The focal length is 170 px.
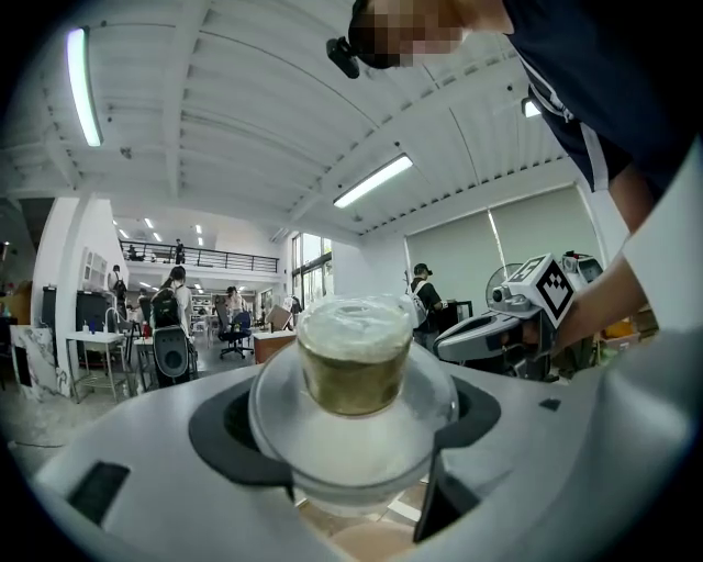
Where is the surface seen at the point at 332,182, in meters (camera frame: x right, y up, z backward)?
(-0.260, 1.403, -2.164)

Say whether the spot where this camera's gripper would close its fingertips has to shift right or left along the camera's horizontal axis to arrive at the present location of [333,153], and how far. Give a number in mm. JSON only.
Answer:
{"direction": "left", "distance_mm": 216}

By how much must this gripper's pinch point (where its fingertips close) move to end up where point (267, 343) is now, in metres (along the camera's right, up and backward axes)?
(-1.162, -0.821, -1.975)

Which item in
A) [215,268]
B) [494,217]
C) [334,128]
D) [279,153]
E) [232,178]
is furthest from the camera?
[215,268]

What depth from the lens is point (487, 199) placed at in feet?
7.366

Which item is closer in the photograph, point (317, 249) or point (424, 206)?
point (424, 206)

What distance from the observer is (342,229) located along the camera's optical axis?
3.779 m

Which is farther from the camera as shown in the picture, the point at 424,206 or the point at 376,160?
the point at 424,206

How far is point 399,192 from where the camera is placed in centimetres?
259.5

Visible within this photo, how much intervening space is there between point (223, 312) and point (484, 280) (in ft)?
15.700

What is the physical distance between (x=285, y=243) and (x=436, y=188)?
474.1 cm

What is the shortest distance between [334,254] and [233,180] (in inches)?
135.46

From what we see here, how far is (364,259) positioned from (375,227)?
0.863 metres

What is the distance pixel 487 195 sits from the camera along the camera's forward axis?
2.231 m

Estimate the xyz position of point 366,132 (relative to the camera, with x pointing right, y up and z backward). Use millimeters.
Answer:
(175, 1633, -1457)

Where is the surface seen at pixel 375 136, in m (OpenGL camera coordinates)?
(0.270, 1.576, -1.465)

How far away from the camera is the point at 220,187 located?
1.905 m

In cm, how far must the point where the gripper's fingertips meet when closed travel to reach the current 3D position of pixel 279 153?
233.5

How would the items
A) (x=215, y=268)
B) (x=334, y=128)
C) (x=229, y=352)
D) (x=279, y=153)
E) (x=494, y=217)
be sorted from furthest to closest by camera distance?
(x=215, y=268) → (x=229, y=352) → (x=494, y=217) → (x=279, y=153) → (x=334, y=128)

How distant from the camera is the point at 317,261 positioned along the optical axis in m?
5.225

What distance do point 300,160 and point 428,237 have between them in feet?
9.135

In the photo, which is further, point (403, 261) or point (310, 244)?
point (310, 244)

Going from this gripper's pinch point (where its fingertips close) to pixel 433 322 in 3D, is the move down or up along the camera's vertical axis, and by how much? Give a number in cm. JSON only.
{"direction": "down", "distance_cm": 50.7}

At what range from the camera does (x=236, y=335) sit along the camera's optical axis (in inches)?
100.61

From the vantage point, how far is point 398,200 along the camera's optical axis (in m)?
2.827

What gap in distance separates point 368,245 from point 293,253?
266.9 centimetres

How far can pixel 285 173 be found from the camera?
6.457ft
